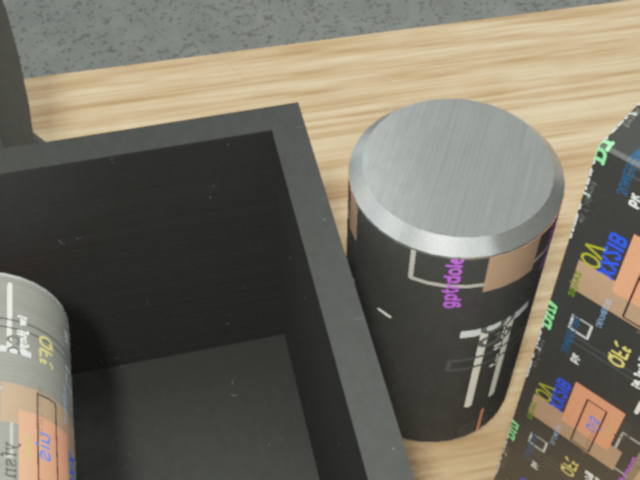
distant one of the can seen at (x=449, y=255), pixel (x=133, y=441): Pixel (x=133, y=441).
depth reading for pixel (x=213, y=303): 37 centimeters.
pixel (x=530, y=380) camera depth: 29 centimeters.
